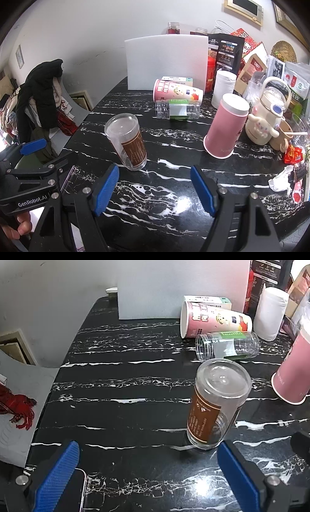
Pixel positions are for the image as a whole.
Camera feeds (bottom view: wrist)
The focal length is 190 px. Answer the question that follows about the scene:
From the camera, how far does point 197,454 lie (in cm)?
25.2

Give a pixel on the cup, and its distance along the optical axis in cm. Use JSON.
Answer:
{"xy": [216, 404], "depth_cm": 17.6}

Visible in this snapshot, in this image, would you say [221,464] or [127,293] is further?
[127,293]

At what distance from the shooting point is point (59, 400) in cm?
32.5

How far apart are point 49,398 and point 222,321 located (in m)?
0.39

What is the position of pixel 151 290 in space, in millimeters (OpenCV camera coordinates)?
(-7, -250, 457)

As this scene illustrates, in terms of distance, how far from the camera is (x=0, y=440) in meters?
0.54

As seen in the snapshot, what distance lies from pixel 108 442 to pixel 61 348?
73.9 centimetres

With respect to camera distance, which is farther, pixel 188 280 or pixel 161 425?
pixel 188 280

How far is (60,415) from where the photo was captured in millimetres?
301

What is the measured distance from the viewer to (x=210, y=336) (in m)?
0.34

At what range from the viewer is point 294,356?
261 millimetres

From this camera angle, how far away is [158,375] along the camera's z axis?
358 mm

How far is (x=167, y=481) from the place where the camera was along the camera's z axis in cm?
22.8

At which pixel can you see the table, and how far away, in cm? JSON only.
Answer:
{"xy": [120, 385], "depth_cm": 34.4}

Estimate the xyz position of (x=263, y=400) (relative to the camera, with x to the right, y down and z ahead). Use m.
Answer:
(0.200, 0.026, 0.309)

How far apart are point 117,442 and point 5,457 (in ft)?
1.97

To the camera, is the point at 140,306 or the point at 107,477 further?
the point at 140,306

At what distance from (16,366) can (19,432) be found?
364 millimetres
